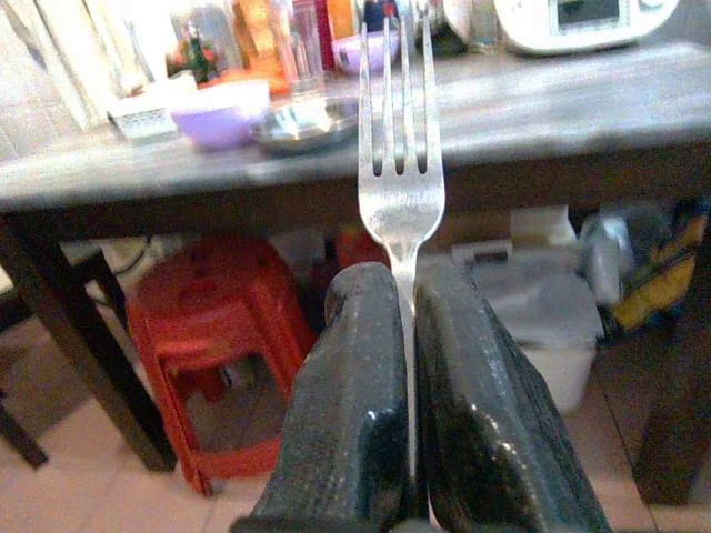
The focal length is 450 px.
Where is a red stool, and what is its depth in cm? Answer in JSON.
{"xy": [226, 272], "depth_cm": 83.4}
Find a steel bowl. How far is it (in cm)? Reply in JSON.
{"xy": [304, 117], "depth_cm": 60.1}
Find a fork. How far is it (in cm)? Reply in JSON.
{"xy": [401, 205], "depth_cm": 11.8}
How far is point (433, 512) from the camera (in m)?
0.067
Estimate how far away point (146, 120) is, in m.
0.711
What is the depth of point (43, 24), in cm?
108.0
